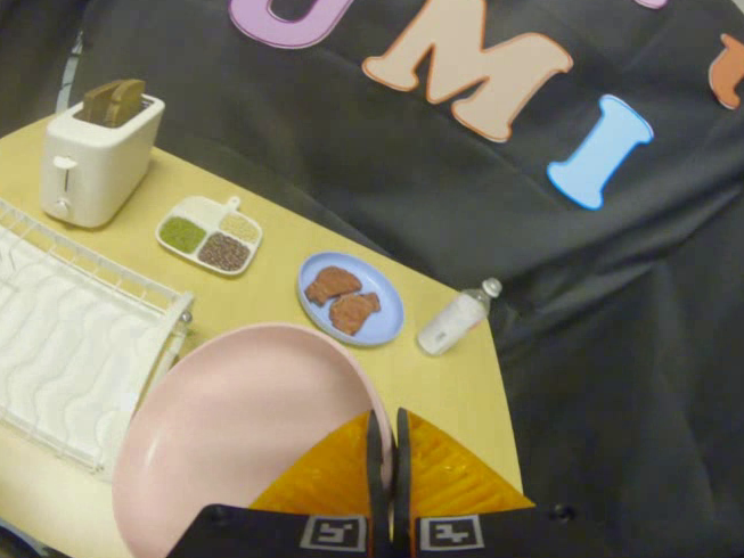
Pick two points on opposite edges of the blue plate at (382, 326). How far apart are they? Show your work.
True size: about 21.8 cm
Edge pixels: (300, 270), (400, 330)
Apparent size = sqrt((400 - 300)^2 + (330 - 270)^2) = 117 px
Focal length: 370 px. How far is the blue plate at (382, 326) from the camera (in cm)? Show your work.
Distance = focal length * true size / apparent size = 370 * 21.8 / 117 = 68.9 cm
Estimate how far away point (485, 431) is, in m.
0.61
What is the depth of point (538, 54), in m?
0.58
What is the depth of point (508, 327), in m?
1.04
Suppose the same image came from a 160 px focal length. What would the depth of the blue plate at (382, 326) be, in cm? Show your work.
Distance = focal length * true size / apparent size = 160 * 21.8 / 117 = 29.8 cm
